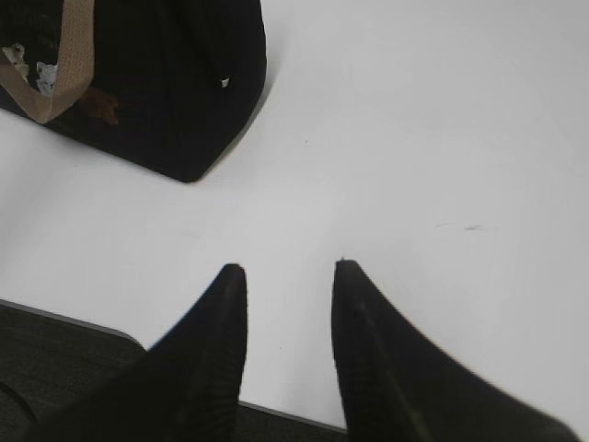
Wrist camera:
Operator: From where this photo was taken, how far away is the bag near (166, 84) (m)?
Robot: Its depth is about 0.341 m.
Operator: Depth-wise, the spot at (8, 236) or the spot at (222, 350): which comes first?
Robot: The nearer one is the spot at (222, 350).
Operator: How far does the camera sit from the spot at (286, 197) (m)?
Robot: Looks like 0.410 m.
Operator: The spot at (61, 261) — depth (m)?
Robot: Depth: 0.369 m.
